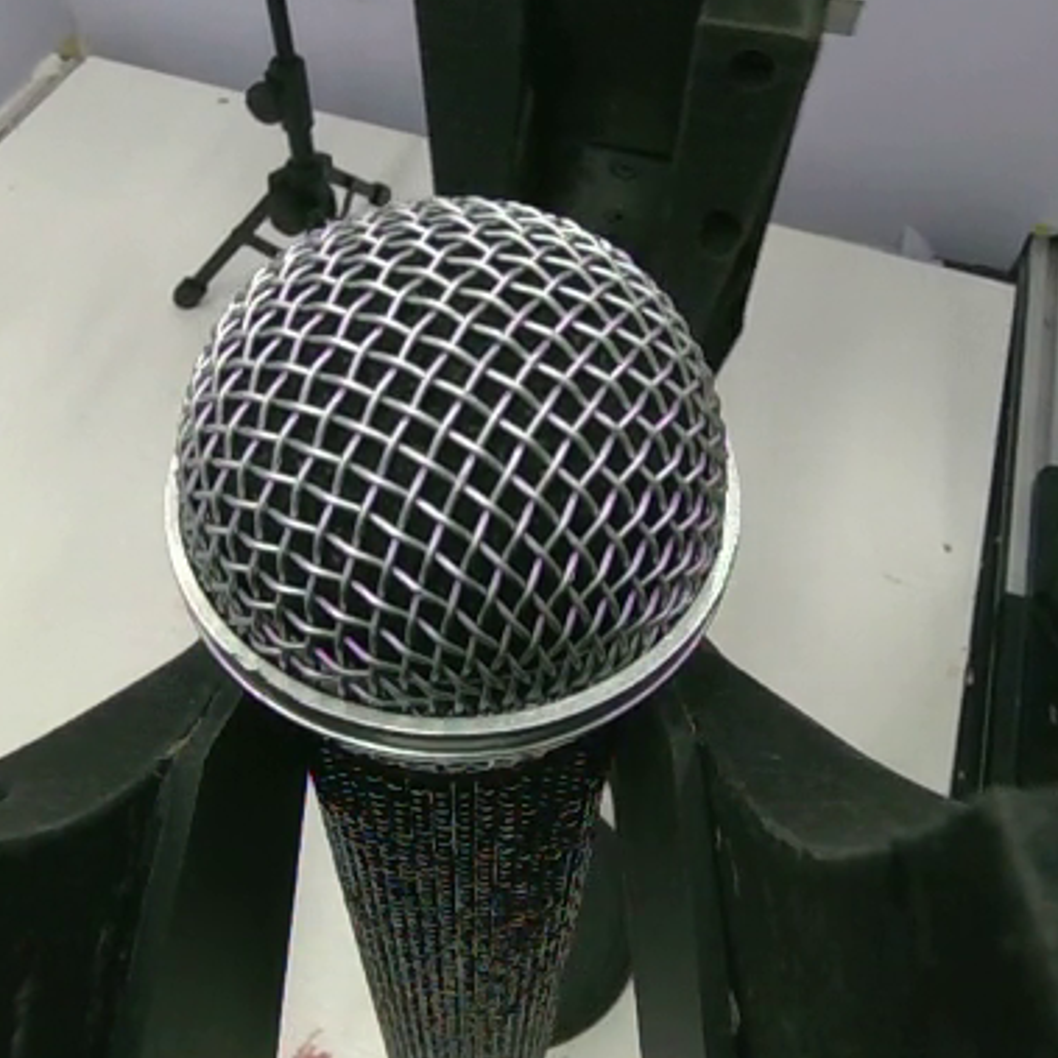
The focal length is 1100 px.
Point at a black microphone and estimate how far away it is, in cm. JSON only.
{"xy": [450, 509], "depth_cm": 8.4}
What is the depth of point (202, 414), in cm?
9.3
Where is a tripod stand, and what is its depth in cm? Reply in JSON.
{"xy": [297, 202], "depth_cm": 62.3}
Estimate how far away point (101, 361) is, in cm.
66.0
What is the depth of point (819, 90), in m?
0.706
